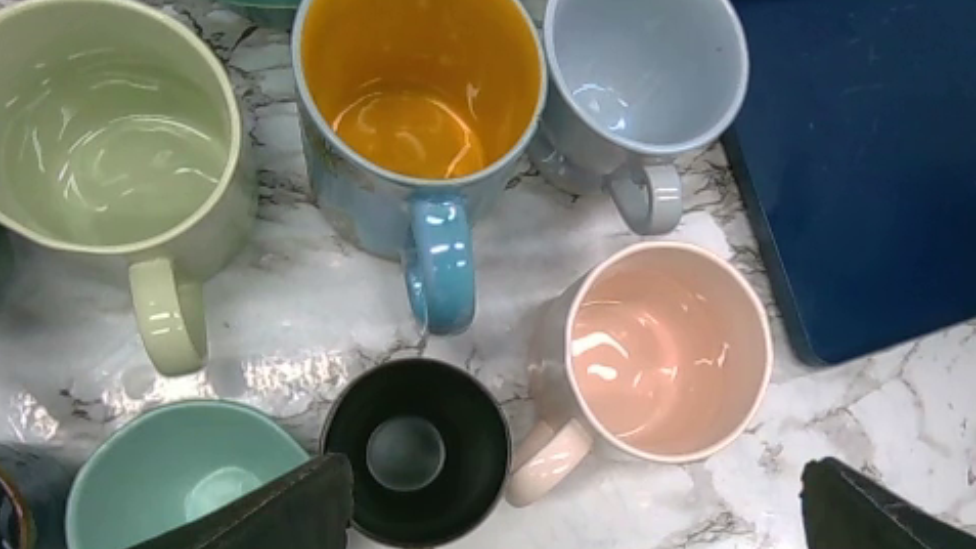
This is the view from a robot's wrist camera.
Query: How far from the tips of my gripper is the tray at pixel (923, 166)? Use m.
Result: about 0.396 m
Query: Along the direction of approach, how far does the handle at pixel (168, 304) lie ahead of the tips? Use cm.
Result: about 11.1 cm
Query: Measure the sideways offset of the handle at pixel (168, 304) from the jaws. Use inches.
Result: 5.6 in left
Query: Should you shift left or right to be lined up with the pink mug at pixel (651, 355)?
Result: right
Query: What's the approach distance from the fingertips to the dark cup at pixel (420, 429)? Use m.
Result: about 0.130 m
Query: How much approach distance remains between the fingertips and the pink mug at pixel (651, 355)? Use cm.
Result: about 18.4 cm
